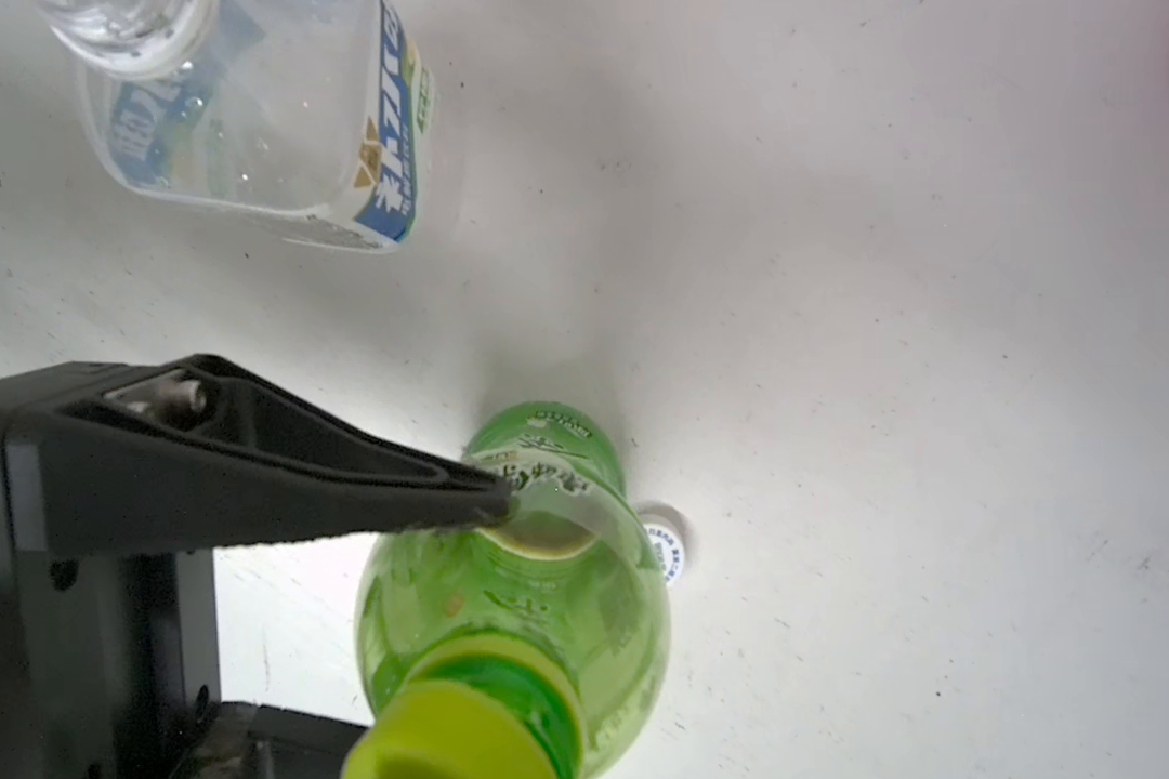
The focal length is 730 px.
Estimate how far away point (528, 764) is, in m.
0.099
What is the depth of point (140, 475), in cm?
11.6
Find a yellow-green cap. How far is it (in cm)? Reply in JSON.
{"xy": [467, 776], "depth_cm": 9.4}
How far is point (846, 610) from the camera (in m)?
0.314
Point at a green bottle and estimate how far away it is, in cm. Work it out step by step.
Location: (474, 609)
Endpoints: (364, 576), (628, 744)
Apparent span = √((628 - 364)² + (744 - 576)²) = 313 px
Actual span ≈ 6.3 cm
Depth = focal length × actual span / apparent span = 730 × 6.3 / 313 = 14.7 cm
